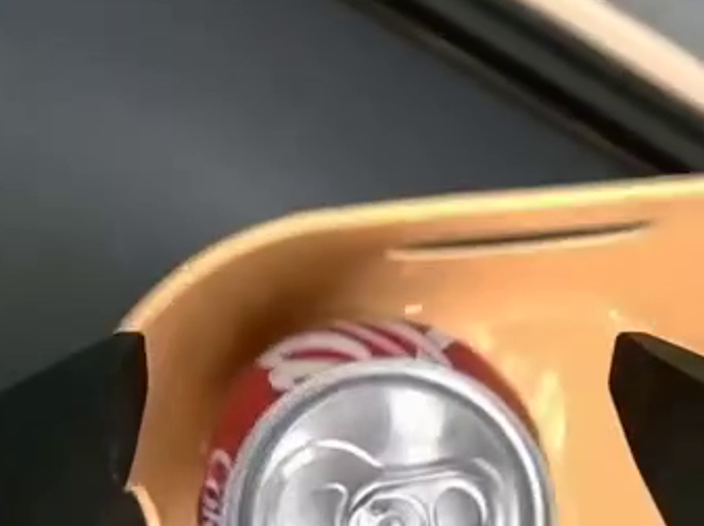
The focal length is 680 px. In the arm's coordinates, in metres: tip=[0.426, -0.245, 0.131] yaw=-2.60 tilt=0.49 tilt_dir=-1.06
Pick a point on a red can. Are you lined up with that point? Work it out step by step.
Red can: at (372, 487)
Spot straight below the gripper: (338, 345)
Gap right in the picture: about -0.001 m
Gap up in the picture: about -0.021 m
Picture right, in the arm's axes = (cos(yaw), sin(yaw)) = (cos(-2.60), sin(-2.60)) = (-0.857, -0.516)
Picture up, in the arm's axes = (-sin(yaw), cos(yaw)) = (0.516, -0.857)
Move = gap right * picture right + gap up * picture up = -0.001 * (-0.857, -0.516) + (-0.021) * (0.516, -0.857) = (-0.010, 0.019) m
New position = tip + move = (0.426, -0.245) + (-0.010, 0.019) = (0.416, -0.226) m
Length of the move = sqrt((-0.010)^2 + 0.019^2) = 0.021 m
Lined up (within 0.02 m)? 0.021 >= 0.02, so no
